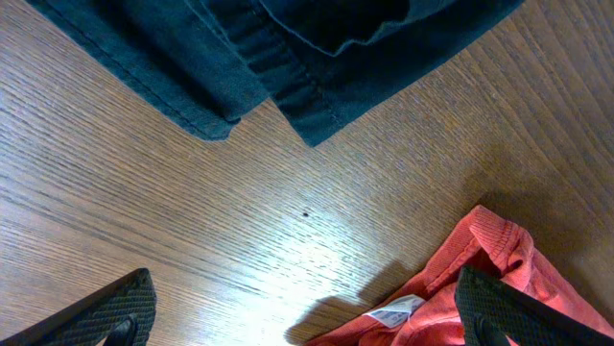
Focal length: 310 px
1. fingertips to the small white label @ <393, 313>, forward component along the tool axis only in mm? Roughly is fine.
About 72 mm.
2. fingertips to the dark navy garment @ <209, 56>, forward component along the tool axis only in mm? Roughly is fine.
About 25 mm.
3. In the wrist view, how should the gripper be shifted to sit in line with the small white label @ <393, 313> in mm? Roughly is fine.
57 mm right and 100 mm down to line up with the small white label @ <393, 313>.
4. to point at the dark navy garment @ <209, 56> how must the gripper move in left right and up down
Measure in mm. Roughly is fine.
Correction is 28 mm left and 63 mm up.
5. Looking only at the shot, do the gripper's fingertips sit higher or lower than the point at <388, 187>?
In the shot, the gripper's fingertips appear lower than the point at <388, 187>.
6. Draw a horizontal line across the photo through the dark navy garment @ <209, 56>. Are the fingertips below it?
Yes.
